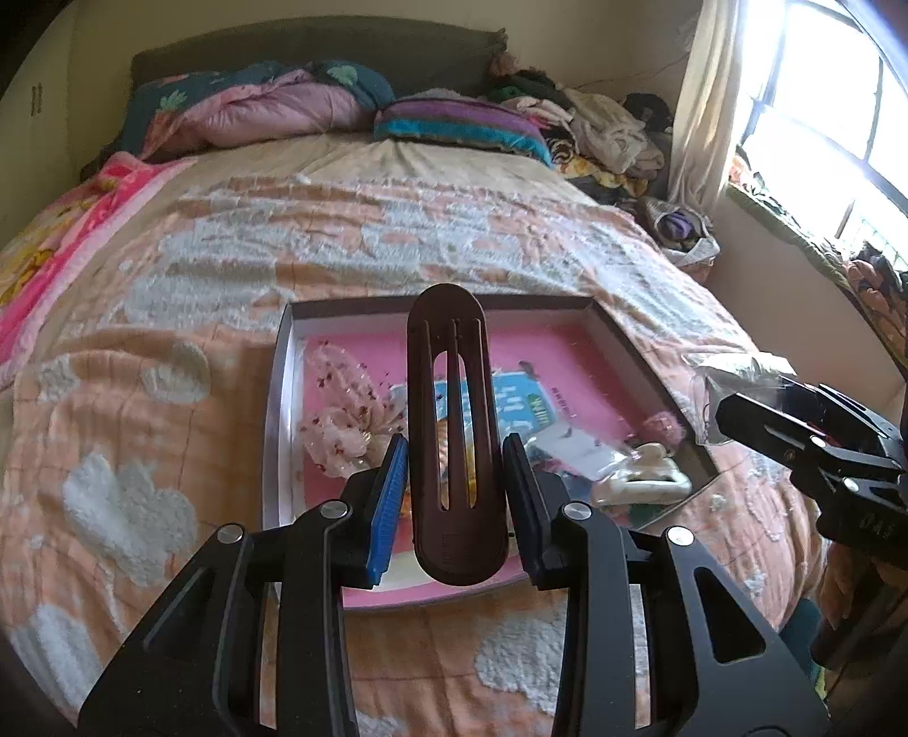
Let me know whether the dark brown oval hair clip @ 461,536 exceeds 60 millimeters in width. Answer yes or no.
no
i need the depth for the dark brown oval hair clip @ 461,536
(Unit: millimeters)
98 millimeters
